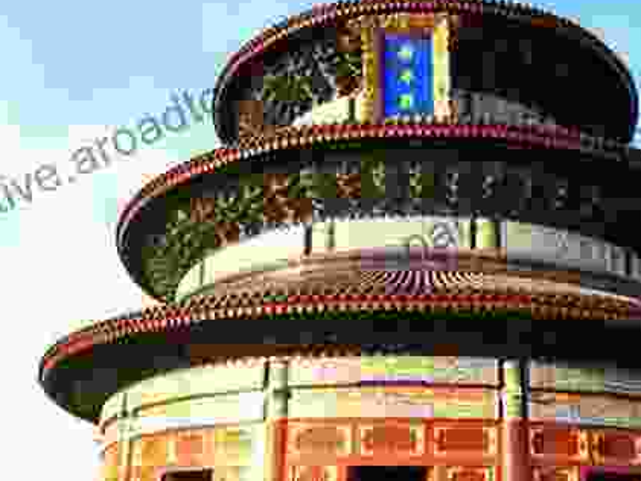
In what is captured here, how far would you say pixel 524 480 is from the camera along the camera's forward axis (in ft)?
49.7

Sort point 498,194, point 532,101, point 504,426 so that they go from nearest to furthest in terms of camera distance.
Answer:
point 504,426, point 498,194, point 532,101

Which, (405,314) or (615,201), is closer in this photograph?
(405,314)

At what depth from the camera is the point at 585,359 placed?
16316 millimetres

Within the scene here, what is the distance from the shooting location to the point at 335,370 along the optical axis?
53.2 feet

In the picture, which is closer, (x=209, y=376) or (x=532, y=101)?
(x=209, y=376)

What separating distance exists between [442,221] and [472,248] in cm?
85

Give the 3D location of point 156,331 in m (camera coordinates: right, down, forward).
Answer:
(-2.94, 1.63, 16.69)

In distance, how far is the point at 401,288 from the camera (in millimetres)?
15445

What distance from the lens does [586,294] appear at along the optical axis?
16.2 metres

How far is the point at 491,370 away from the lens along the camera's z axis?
1597 cm

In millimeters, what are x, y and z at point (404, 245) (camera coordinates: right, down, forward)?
(1657, 105, 18166)

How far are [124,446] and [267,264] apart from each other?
4631mm

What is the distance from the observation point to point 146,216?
69.9ft

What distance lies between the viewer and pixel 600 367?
16.4m

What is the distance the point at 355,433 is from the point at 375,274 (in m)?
3.01

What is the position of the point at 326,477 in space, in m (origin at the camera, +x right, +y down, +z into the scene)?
(0.10, 4.02, 15.48)

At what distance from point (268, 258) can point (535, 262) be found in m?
5.47

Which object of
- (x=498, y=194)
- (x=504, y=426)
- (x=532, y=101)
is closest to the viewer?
(x=504, y=426)

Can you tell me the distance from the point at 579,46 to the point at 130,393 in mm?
13034

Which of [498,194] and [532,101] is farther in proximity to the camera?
[532,101]

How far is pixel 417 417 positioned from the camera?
15643mm

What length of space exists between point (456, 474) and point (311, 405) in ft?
9.11
